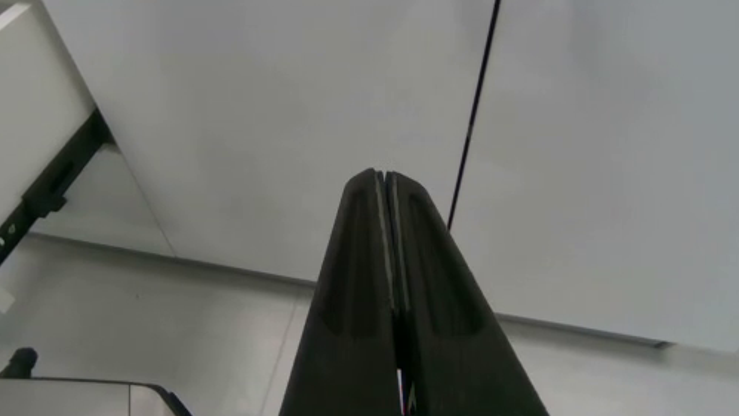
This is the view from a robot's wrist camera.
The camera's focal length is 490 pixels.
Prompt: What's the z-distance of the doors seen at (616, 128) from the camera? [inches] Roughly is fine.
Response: 16 inches.

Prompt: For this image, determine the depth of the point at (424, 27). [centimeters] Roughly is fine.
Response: 37 centimeters.

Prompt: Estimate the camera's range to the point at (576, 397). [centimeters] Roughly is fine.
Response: 67 centimeters.

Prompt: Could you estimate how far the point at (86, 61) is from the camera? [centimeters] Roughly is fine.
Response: 46 centimeters.

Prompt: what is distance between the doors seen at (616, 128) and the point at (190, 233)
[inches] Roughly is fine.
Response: 21 inches.

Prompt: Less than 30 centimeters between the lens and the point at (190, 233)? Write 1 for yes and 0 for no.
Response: 0

